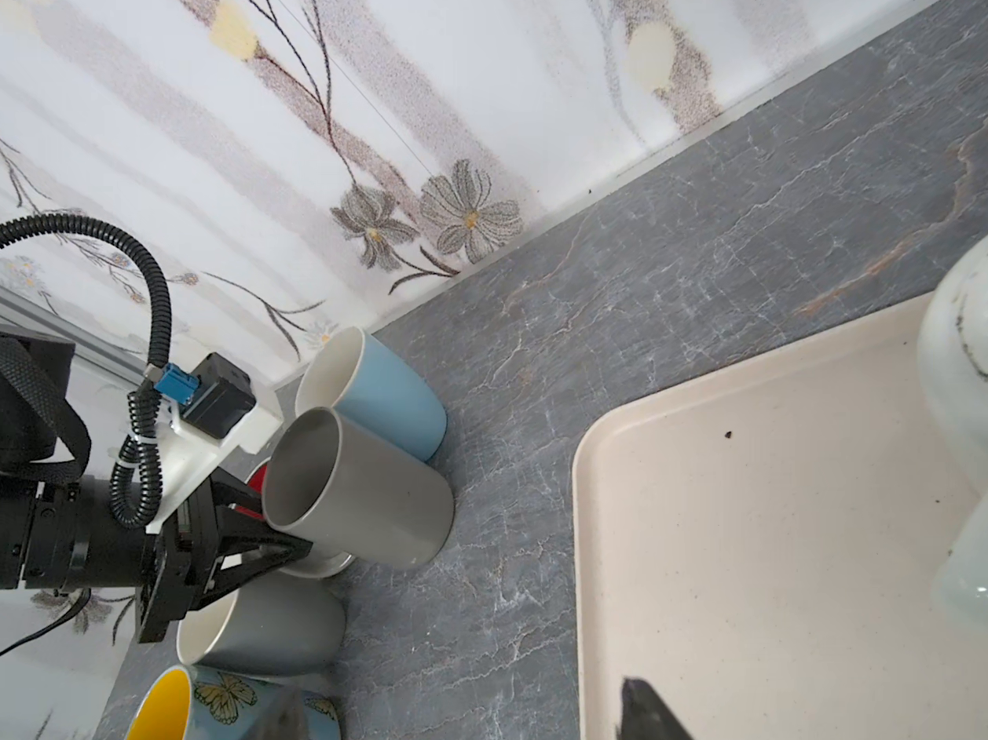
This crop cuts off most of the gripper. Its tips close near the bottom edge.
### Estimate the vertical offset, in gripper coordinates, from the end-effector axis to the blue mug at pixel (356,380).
2.6 inches down.

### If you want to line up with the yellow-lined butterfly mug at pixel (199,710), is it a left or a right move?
Left.

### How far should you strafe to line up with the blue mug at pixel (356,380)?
2.8 inches left.

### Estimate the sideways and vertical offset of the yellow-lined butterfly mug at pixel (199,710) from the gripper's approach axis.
5.9 inches left, then 7.8 inches down.

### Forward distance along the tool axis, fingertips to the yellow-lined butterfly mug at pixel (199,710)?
5.7 inches.

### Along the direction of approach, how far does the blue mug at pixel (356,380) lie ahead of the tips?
11.5 inches.

